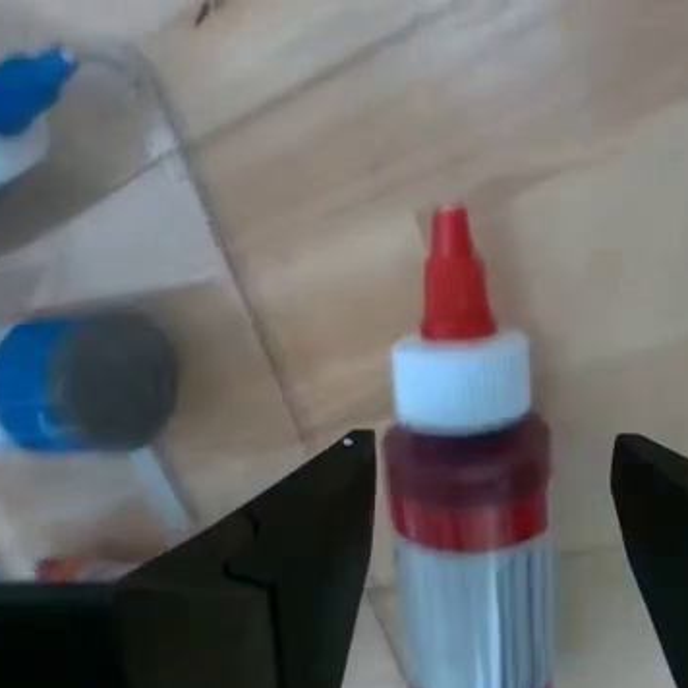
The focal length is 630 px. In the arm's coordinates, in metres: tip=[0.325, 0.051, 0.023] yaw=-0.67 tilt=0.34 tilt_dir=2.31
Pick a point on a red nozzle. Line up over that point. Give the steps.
Red nozzle: at (460, 319)
Where the gripper would land: (514, 430)
Error right in the image ≈ -0.013 m
Error up in the image ≈ 0.019 m
Image right, in the arm's axes = (cos(yaw), sin(yaw)) = (cos(-0.67), sin(-0.67)) = (0.784, -0.621)
Image up, in the arm's axes = (-sin(yaw), cos(yaw)) = (0.621, 0.784)
Move = error right × image right + error up × image up = -0.013 × (0.784, -0.621) + 0.019 × (0.621, 0.784) = (0.002, 0.023) m
New position = tip + move = (0.325, 0.051) + (0.002, 0.023) = (0.327, 0.074) m
Distance to move = √(0.002² + 0.023²) = 0.023 m
Lined up already (within 0.02 m)? 0.023 ≥ 0.02, so no
